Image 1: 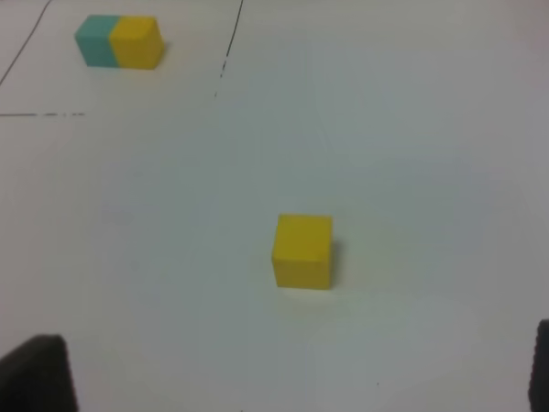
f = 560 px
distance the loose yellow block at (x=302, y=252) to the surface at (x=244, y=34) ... 33.0 cm
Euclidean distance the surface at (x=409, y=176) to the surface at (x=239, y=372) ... 21.4 cm
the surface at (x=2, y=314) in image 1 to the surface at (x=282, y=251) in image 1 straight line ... 21.7 cm
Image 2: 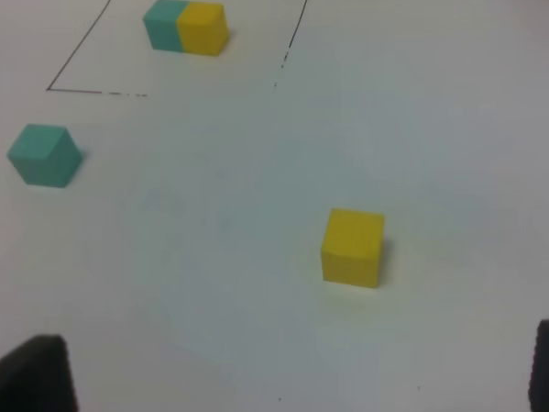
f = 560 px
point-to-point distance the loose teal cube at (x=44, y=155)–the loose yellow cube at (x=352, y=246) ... 27.2 cm
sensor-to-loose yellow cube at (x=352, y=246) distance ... 38.5 cm
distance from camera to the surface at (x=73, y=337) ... 40.5 cm
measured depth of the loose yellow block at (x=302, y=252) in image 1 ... 38.6 cm
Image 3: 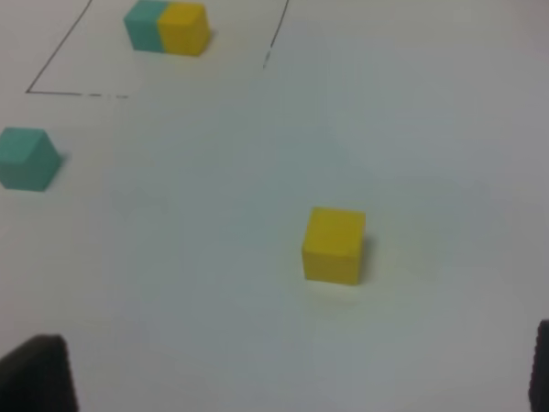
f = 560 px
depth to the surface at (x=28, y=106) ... 57.6 cm
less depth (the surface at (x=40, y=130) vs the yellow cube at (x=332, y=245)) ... the yellow cube at (x=332, y=245)
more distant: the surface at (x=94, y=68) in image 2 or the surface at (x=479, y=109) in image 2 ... the surface at (x=94, y=68) in image 2
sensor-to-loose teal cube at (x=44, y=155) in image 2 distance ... 47.5 cm
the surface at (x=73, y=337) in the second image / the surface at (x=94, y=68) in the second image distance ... 32.5 cm
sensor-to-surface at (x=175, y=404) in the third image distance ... 36.2 cm
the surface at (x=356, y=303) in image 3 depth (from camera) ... 39.5 cm
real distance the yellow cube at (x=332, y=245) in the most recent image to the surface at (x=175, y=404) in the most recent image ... 14.7 cm
